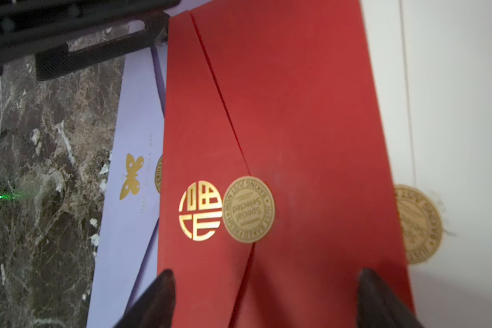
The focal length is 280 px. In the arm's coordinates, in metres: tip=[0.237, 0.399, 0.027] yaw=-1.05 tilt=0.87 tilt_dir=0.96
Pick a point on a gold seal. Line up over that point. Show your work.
Gold seal: at (249, 205)
Spot straight below the gripper: (283, 278)
Error right in the picture ≈ -0.015 m
Error up in the picture ≈ 0.026 m
Picture right, in the arm's axes = (cos(yaw), sin(yaw)) = (cos(-1.05), sin(-1.05)) = (0.498, -0.867)
Picture up, in the arm's axes = (-sin(yaw), cos(yaw)) = (0.867, 0.498)
Move = error right * picture right + error up * picture up = -0.015 * (0.498, -0.867) + 0.026 * (0.867, 0.498) = (0.015, 0.026) m
New position = tip + move = (0.237, 0.399) + (0.015, 0.026) = (0.252, 0.425) m
Distance to move = sqrt(0.015^2 + 0.026^2) = 0.030 m
Already lined up (within 0.02 m)? 0.030 >= 0.02, so no
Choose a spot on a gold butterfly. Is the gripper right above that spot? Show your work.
Gold butterfly: at (131, 186)
Spot straight below the gripper: (283, 278)
Error right in the picture ≈ -0.098 m
Error up in the picture ≈ 0.037 m
Picture right, in the arm's axes = (cos(yaw), sin(yaw)) = (cos(-1.05), sin(-1.05)) = (0.498, -0.867)
Picture up, in the arm's axes = (-sin(yaw), cos(yaw)) = (0.867, 0.498)
Move = error right * picture right + error up * picture up = -0.098 * (0.498, -0.867) + 0.037 * (0.867, 0.498) = (-0.017, 0.103) m
New position = tip + move = (0.237, 0.399) + (-0.017, 0.103) = (0.220, 0.502) m
Distance to move = sqrt((-0.017)^2 + 0.103^2) = 0.104 m
Lined up (within 0.02 m)? 0.104 >= 0.02, so no
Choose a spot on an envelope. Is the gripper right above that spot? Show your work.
Envelope: at (271, 105)
Spot straight below the gripper: (283, 278)
Error right in the picture ≈ -0.002 m
Error up in the picture ≈ 0.066 m
Picture right, in the arm's axes = (cos(yaw), sin(yaw)) = (cos(-1.05), sin(-1.05)) = (0.498, -0.867)
Picture up, in the arm's axes = (-sin(yaw), cos(yaw)) = (0.867, 0.498)
Move = error right * picture right + error up * picture up = -0.002 * (0.498, -0.867) + 0.066 * (0.867, 0.498) = (0.056, 0.035) m
New position = tip + move = (0.237, 0.399) + (0.056, 0.035) = (0.293, 0.434) m
Distance to move = sqrt(0.056^2 + 0.035^2) = 0.066 m
Lined up (within 0.02 m)? 0.066 >= 0.02, so no
